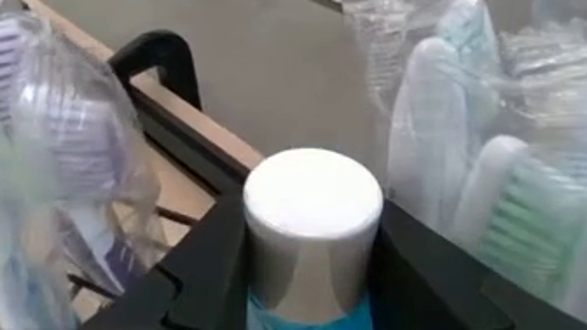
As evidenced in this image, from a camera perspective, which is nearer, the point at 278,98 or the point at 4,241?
the point at 4,241

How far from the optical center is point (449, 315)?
2.68 inches

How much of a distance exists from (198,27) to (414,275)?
2.162m

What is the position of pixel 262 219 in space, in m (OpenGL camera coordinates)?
(-0.005, -0.008, -0.090)

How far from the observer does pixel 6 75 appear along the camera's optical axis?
97 mm

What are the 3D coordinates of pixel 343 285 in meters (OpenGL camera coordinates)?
(0.008, -0.019, -0.094)

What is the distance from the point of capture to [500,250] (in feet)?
0.367

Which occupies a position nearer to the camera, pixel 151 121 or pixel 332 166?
pixel 332 166

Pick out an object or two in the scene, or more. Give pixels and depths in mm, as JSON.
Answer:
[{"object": "white round cap", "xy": [311, 201], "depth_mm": 93}]

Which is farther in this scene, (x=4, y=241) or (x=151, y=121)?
(x=151, y=121)

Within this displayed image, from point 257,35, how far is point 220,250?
205.8cm

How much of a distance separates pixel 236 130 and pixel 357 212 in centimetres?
162.0

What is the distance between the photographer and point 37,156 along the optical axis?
3.99 inches

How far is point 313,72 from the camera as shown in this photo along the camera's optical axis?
74.57 inches

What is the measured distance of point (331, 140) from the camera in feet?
5.420

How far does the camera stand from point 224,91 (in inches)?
72.26

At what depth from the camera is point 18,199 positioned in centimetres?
10.2

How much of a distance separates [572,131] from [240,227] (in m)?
0.074
